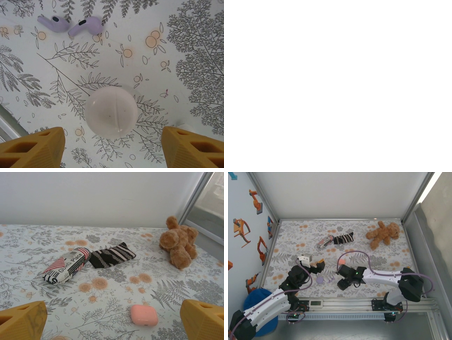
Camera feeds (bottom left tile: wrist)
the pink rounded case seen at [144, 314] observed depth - 295 millimeters
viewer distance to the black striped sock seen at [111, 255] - 452 millimeters
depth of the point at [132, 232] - 673 millimeters
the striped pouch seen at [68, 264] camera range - 343 millimeters
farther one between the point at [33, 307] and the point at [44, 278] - the point at [44, 278]
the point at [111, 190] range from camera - 616 millimeters
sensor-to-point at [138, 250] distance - 548 millimeters
